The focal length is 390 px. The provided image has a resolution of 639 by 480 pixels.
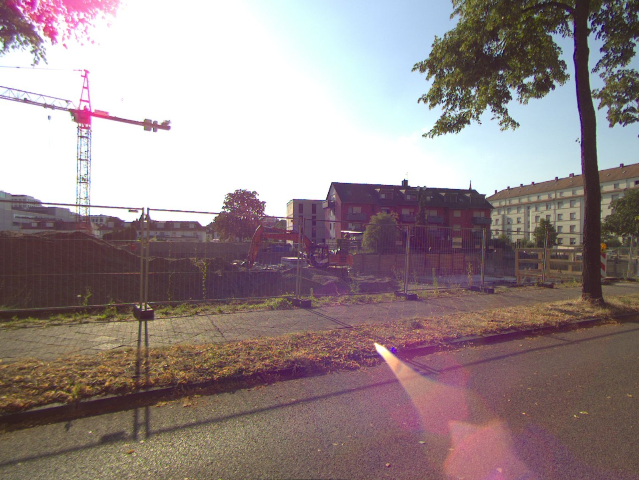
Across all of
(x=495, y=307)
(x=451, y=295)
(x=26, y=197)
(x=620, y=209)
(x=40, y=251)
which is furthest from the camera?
(x=620, y=209)

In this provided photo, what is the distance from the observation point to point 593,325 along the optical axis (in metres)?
7.88

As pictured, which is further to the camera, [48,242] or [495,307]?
[48,242]

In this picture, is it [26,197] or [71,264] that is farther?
[71,264]

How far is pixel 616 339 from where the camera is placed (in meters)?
6.74

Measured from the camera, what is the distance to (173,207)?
7643 millimetres

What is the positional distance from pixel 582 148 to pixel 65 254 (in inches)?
666

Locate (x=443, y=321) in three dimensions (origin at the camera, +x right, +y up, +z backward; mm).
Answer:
(2278, -1448, -7316)

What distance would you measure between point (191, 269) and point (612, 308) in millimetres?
15146

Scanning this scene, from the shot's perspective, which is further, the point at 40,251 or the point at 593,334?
the point at 40,251

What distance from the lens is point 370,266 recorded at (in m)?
54.9

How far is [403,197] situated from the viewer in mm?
78740

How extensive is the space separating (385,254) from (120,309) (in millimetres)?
50707

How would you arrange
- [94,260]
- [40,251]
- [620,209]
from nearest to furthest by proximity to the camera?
1. [40,251]
2. [94,260]
3. [620,209]

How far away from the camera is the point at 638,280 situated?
16.6m

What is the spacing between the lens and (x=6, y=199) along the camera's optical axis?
6327mm

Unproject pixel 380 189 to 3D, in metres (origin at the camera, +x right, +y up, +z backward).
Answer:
(11.93, 9.50, -77.35)

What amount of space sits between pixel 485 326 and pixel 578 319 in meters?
2.83

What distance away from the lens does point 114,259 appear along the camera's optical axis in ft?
52.1

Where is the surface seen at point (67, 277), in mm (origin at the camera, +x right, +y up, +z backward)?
(-9059, -1297, -13838)

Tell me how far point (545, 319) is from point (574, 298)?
9.18 ft

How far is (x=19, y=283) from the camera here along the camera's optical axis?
12.6 m

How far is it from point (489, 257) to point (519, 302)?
2567 inches
